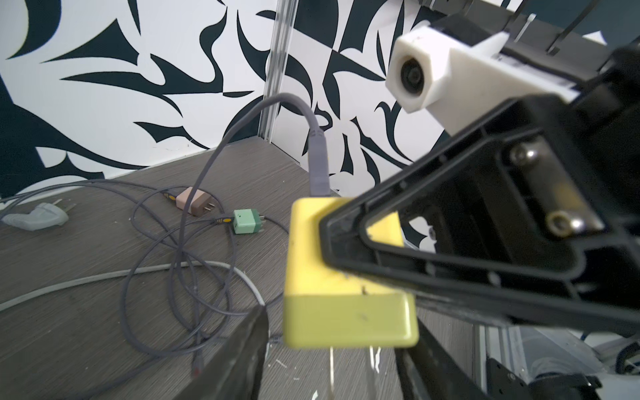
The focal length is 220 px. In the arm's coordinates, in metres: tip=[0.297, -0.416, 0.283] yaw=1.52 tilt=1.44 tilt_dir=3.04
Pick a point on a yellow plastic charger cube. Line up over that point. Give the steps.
Yellow plastic charger cube: at (346, 311)
Spot straight below the gripper: (326, 319)
Error right in the picture ~ -0.004 m
Error up in the picture ~ -0.013 m (measured in the arm's xy plane; from this camera angle, the point appears above the landing spot)
Picture right, in the arm's axes = (cos(yaw), sin(yaw)) = (cos(1.52), sin(1.52)) = (0.051, 0.999)
Picture up, in the arm's axes = (-sin(yaw), cos(yaw)) = (-0.999, 0.051)
Move = error right * picture right + error up * picture up = -0.004 * (0.051, 0.999) + (-0.013) * (-0.999, 0.051) = (0.013, -0.005) m
Target = tip + move = (0.297, -0.416) + (0.013, -0.005) = (0.310, -0.421) m
Distance to move = sqrt(0.013**2 + (-0.005)**2) = 0.014 m
Lined up to begin with (within 0.02 m)? 0.014 < 0.02, so yes
